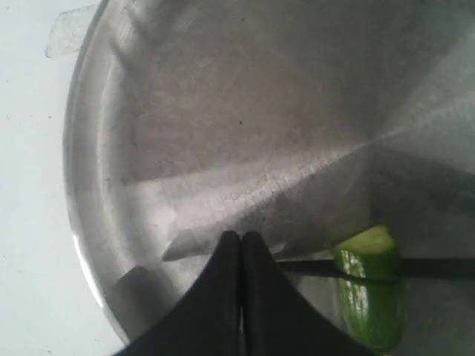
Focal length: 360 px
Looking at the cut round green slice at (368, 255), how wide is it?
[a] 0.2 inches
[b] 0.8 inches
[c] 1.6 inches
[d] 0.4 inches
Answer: [b]
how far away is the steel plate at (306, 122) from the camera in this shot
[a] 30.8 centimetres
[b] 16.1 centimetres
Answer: [b]
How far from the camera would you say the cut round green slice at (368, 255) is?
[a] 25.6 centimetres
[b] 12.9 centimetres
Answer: [b]
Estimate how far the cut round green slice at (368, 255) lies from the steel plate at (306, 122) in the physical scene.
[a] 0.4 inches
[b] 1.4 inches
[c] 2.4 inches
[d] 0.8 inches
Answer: [c]
